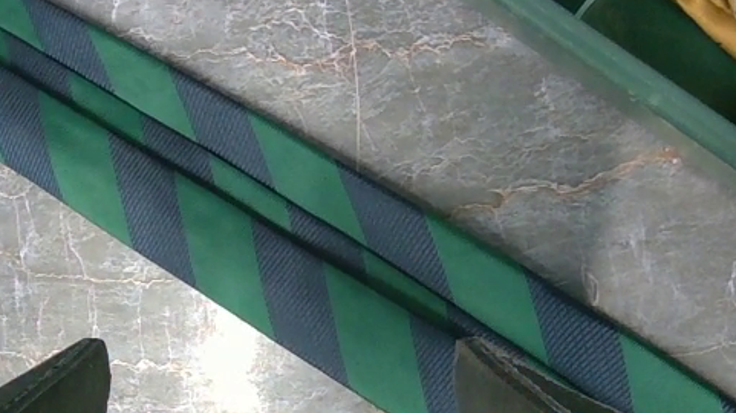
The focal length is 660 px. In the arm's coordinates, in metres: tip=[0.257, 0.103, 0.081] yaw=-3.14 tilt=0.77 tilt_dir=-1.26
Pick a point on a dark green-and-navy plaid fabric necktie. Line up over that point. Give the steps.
Dark green-and-navy plaid fabric necktie: at (332, 265)
Going straight down, the gripper lands at: (341, 297)
Error right in the picture ≈ -0.004 m
Error up in the picture ≈ 0.010 m
Picture right, in the arm's axes = (cos(yaw), sin(yaw)) = (cos(-3.14), sin(-3.14)) = (-1.000, -0.002)
Picture up, in the arm's axes = (-sin(yaw), cos(yaw)) = (0.002, -1.000)
Move = error right · picture right + error up · picture up = -0.004 · (-1.000, -0.002) + 0.010 · (0.002, -1.000) = (0.004, -0.010) m
New position = tip + move = (0.257, 0.103) + (0.004, -0.010) = (0.261, 0.093) m
Distance to move = √(0.004² + (-0.010)²) = 0.011 m
Lined up before moving (within 0.02 m)? 0.011 < 0.02, so yes
